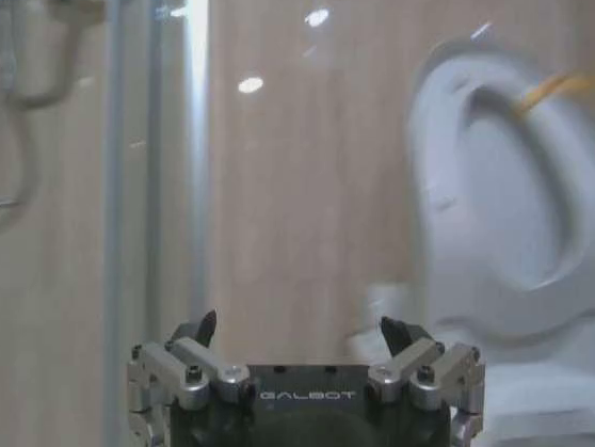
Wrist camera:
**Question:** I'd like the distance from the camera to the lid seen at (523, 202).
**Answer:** 26.7 inches.

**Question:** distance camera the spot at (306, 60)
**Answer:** 35.7 inches.

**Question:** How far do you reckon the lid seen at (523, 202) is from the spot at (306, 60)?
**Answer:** 21.9 inches.

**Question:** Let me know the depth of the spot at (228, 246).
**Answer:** 31.8 inches.

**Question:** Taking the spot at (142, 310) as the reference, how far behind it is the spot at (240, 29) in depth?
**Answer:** 4.6 inches.

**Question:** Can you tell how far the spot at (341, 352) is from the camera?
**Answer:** 31.9 inches.

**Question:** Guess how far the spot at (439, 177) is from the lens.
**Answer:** 23.8 inches.

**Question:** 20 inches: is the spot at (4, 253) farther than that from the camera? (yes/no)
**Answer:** Yes.

